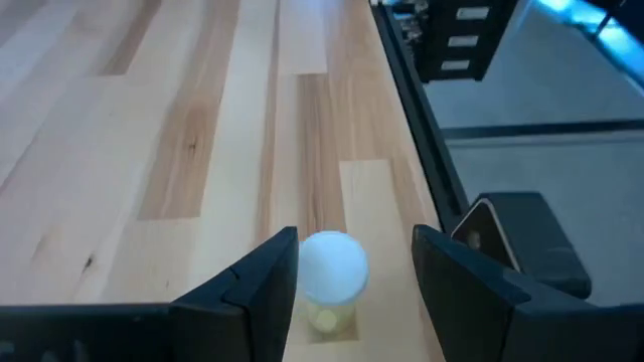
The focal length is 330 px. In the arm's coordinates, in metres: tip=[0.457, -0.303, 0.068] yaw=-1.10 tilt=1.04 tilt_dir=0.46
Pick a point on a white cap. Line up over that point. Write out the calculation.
White cap: pixel (334, 264)
Spot straight below the gripper: (353, 250)
Error right in the picture ≈ -0.007 m
Error up in the picture ≈ -0.005 m
Picture right, in the arm's axes = (cos(yaw), sin(yaw)) = (cos(-1.10), sin(-1.10)) = (0.454, -0.891)
Picture up, in the arm's axes = (-sin(yaw), cos(yaw)) = (0.891, 0.454)
Move = error right × picture right + error up × picture up = -0.007 × (0.454, -0.891) + (-0.005) × (0.891, 0.454) = (-0.008, 0.004) m
Goal = tip + move = (0.457, -0.303) + (-0.008, 0.004) = (0.449, -0.299) m
Distance to move = √((-0.008)² + 0.004²) = 0.009 m
Lined up to begin with (within 0.02 m)? 0.009 < 0.02, so yes
